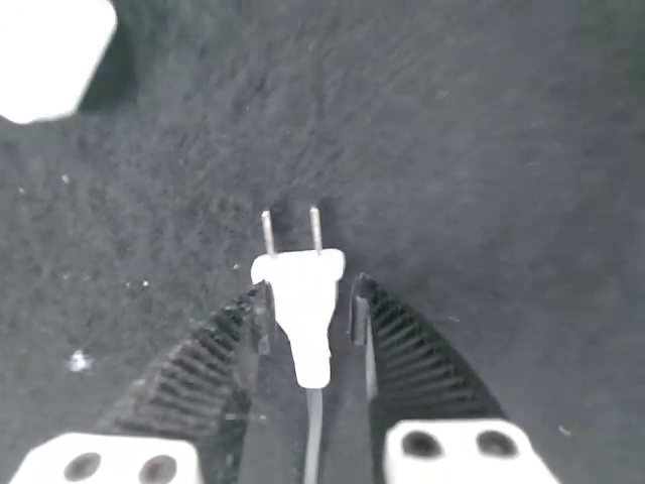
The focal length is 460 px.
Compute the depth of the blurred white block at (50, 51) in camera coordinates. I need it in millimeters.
92 millimeters
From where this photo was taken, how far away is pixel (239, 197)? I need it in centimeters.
12 centimeters
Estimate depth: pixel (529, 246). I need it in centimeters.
13 centimeters
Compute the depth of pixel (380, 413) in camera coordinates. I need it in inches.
3 inches
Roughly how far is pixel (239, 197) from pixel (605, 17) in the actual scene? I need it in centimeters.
10 centimeters
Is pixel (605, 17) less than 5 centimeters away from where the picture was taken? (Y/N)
N
